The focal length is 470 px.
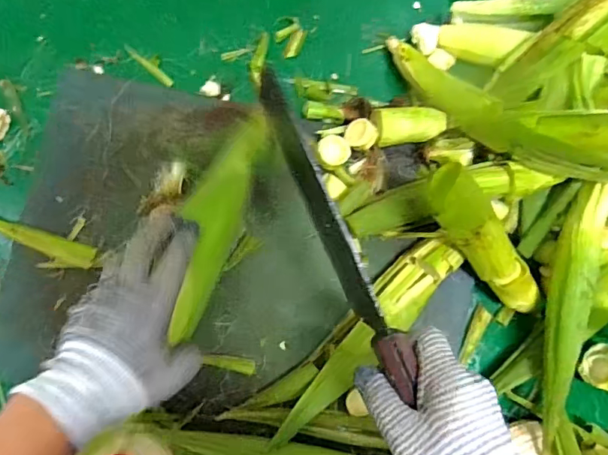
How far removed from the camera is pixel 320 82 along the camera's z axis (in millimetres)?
477

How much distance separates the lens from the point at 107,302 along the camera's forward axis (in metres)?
0.310

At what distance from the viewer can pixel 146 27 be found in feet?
1.566

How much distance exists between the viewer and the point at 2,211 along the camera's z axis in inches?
17.18

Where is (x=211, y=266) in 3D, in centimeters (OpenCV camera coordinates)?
(-7.6, 3.2, 37.7)

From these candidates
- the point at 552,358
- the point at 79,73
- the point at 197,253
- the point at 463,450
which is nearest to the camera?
the point at 463,450

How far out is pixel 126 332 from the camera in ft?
0.983

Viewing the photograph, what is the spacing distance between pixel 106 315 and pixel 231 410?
0.548ft

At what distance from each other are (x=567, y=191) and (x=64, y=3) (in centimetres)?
51.8

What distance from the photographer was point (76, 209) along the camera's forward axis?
0.432 meters

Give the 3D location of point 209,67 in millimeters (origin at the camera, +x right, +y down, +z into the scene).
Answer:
(-98, -163, 478)

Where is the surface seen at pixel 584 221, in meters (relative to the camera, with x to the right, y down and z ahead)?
(0.230, -0.004, 0.416)

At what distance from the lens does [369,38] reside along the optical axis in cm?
48.4

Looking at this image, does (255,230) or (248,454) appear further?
(255,230)

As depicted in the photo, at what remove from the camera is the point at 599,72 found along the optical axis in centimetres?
41.8

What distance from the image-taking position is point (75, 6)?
0.470 m

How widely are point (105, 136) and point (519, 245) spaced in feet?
1.340

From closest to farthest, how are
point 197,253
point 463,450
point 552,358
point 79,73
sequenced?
point 463,450 < point 197,253 < point 552,358 < point 79,73

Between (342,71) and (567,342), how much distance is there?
0.319 metres

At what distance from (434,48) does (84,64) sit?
1.146 ft

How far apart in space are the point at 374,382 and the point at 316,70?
31.2 centimetres

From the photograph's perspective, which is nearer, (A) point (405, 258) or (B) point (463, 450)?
(B) point (463, 450)
